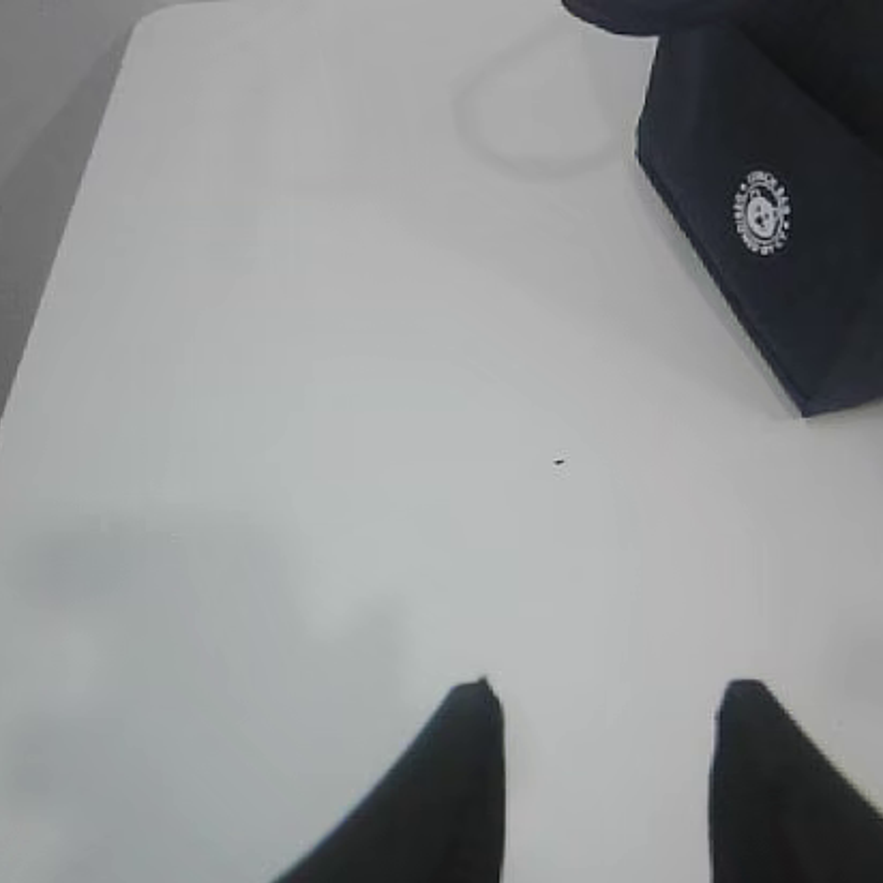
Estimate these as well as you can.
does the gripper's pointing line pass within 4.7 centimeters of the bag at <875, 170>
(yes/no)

no

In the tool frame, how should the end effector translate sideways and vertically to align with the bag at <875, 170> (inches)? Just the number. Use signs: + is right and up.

(3.9, 1.7)

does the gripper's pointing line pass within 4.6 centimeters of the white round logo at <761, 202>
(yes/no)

no

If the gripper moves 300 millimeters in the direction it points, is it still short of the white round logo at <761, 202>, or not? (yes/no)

yes

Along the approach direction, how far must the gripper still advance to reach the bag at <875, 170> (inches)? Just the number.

11.5

